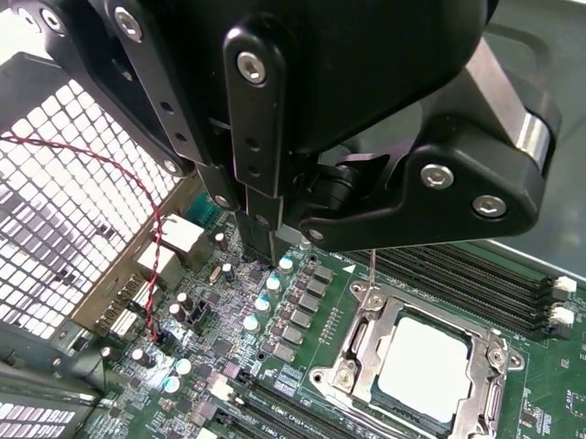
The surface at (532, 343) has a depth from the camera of 20 centimeters.
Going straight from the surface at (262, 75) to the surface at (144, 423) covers 18 centimeters.
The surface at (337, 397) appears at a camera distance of 18 centimeters.
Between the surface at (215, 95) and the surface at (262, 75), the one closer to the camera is the surface at (262, 75).
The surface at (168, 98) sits 8 centimeters from the camera.
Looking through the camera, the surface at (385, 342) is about 20 centimeters away.
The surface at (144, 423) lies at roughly 18 centimeters from the camera.
